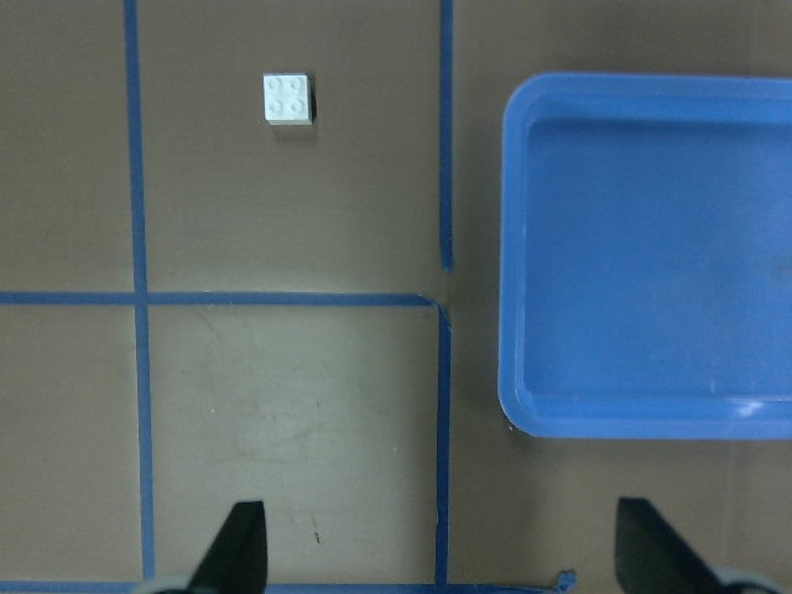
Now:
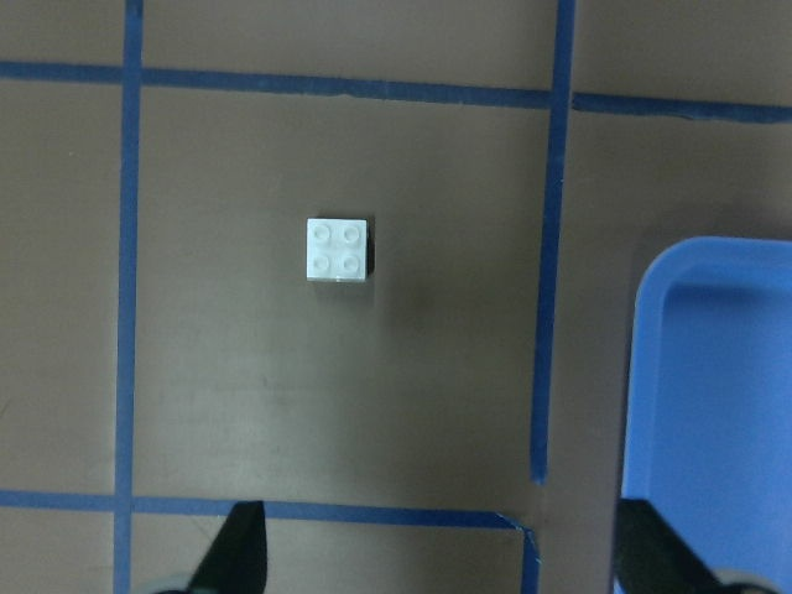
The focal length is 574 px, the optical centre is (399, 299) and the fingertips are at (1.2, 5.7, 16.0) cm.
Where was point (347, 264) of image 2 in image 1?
[294, 107]
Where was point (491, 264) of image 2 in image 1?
[403, 108]
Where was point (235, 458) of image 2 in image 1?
[223, 261]
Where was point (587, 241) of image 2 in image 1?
[472, 89]
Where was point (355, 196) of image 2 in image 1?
[298, 57]
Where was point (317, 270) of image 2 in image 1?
[272, 112]
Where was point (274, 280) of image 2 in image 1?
[242, 124]
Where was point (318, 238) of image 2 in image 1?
[272, 88]
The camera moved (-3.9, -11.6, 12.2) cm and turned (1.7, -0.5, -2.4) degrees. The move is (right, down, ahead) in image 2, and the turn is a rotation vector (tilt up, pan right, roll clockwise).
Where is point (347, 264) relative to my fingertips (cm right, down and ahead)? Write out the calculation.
Match in image 1: (294, 107)
Lens distortion: small
Corrected for the turn = (294, 107) rotated by (-1.7, 0.5, 2.4) degrees = (308, 122)
Parallax in y = 122 - 264 = -142 px
Pixels from centre = 122 - 299 = -177 px
Depth = (focal length * move down - pixels from centre * move ahead) / parallax = (574 * (-11.6) - (-177) * 12.2) / (-142) = (-6658.4 - (-2159.4)) / (-142) = -4499 / (-142) = 31.7 cm
Right of the camera = (x - centre x) * depth / focal length = (347 - 399) * 31.7 / 574 = -2.9 cm
Down from the camera = (y - centre y) * depth / focal length = (264 - 299) * 31.7 / 574 = -1.9 cm
From the fingertips = (right, down, depth) - fingertips = (-2.9, -1.9, 31.7) - (1.2, 5.7, 16.0) = (-4.1, -7.6, 15.7) cm
Would the fingertips close on that exact spot? no
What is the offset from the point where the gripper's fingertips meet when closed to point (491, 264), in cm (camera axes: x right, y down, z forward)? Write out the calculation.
Match in image 1: (403, 108)
Lens distortion: small
Corrected for the turn = (403, 108) rotated by (-1.7, 0.5, 2.4) degrees = (416, 127)
Parallax in y = 127 - 264 = -137 px
Pixels from centre = 127 - 299 = -172 px
Depth = (focal length * move down - pixels from centre * move ahead) / parallax = (574 * (-11.6) - (-172) * 12.2) / (-137) = (-6658.4 - (-2098.4)) / (-137) = -4560 / (-137) = 33.3 cm
Right of the camera = (x - centre x) * depth / focal length = (491 - 399) * 33.3 / 574 = 5.3 cm
Down from the camera = (y - centre y) * depth / focal length = (264 - 299) * 33.3 / 574 = -2.0 cm
From the fingertips = (right, down, depth) - fingertips = (5.3, -2.0, 33.3) - (1.2, 5.7, 16.0) = (4.1, -7.7, 17.3) cm
Would the fingertips close on that exact spot? no
